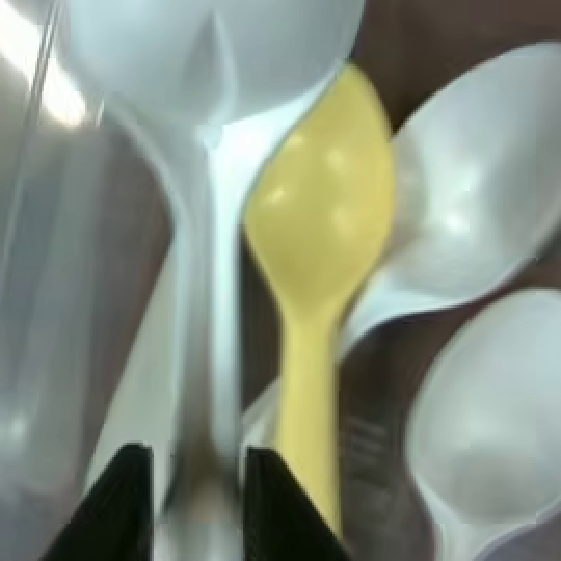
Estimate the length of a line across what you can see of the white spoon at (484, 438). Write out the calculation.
True size ≈ 3.9 cm
Edges: (426, 380), (558, 512)
Size in the image = √((558 − 426)² + (512 − 380)²) = 187 px
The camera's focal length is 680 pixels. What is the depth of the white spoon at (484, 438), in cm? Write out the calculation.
Distance = focal length × true size ÷ size in the image = 680 × 3.9 ÷ 187 = 14.2 cm
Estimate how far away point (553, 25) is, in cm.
14.7
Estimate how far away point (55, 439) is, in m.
0.20
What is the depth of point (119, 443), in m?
0.19
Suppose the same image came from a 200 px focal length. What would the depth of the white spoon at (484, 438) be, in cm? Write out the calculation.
Distance = focal length × true size ÷ size in the image = 200 × 3.9 ÷ 187 = 4.2 cm
